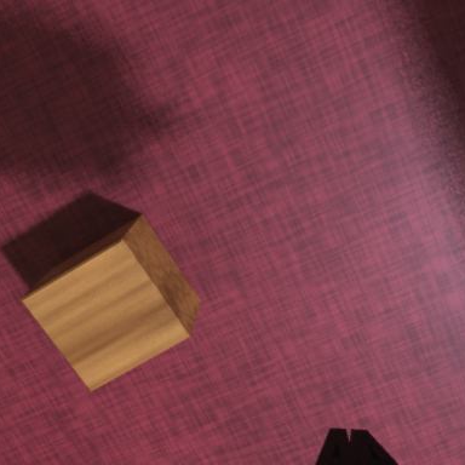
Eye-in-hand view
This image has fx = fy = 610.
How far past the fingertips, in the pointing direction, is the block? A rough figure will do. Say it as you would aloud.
nine centimetres
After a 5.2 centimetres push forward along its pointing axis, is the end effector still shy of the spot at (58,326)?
yes
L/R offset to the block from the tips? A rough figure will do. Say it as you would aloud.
left by seven centimetres
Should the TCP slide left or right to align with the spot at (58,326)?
left
